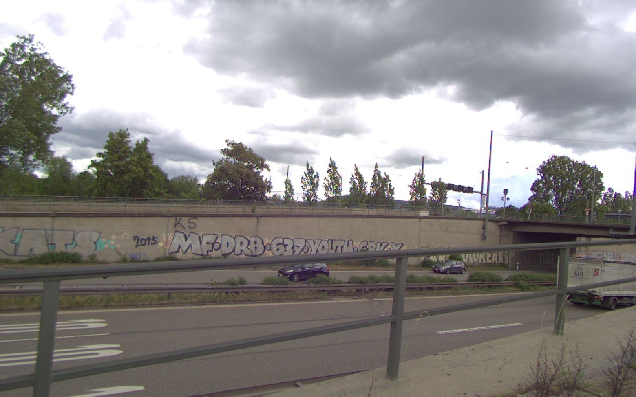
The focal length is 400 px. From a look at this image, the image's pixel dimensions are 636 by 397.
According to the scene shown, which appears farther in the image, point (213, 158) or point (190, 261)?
point (213, 158)

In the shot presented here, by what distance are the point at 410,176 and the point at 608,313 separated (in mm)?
44296

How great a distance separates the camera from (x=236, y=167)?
43806mm

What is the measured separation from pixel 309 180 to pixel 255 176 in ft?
52.4

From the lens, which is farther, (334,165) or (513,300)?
(334,165)

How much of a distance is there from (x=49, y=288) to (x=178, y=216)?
17.2 metres

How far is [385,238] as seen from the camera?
4638 centimetres

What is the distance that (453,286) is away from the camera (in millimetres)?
29206

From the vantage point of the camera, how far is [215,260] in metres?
34.1

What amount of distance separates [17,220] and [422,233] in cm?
4089

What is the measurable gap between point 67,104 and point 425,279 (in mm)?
42049

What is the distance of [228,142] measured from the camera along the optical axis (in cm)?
4535

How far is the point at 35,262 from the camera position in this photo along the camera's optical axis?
26.1 meters

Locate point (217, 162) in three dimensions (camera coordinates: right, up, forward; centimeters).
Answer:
(-1128, 386, 4466)

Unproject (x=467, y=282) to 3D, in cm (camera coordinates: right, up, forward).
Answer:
(1126, -610, 3077)

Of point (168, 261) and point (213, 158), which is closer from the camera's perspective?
point (168, 261)

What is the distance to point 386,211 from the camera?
46352mm

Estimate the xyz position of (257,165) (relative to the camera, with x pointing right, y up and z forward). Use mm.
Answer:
(-7194, 3847, 47694)

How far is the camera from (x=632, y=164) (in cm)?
4816

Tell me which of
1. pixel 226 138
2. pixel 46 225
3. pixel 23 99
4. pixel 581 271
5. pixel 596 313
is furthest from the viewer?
pixel 226 138

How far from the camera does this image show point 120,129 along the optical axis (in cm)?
3993

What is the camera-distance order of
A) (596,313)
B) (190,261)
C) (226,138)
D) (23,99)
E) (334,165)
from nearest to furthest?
(596,313), (190,261), (23,99), (226,138), (334,165)

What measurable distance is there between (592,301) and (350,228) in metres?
22.1
